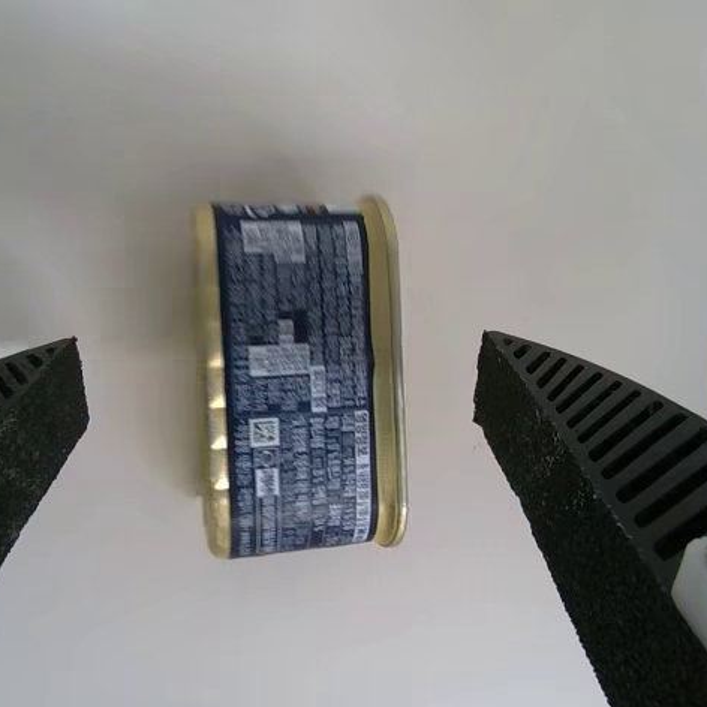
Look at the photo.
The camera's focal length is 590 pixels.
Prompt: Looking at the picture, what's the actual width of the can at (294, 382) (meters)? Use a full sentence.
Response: The real-world width of the can at (294, 382) is close to 0.048 meters.

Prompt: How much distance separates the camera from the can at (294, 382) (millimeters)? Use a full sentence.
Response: The estimated depth of the can at (294, 382) from the camera is 140 millimeters.

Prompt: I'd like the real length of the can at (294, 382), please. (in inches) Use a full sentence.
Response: A ruler laid along the can at (294, 382) would read about 3.3 inches.

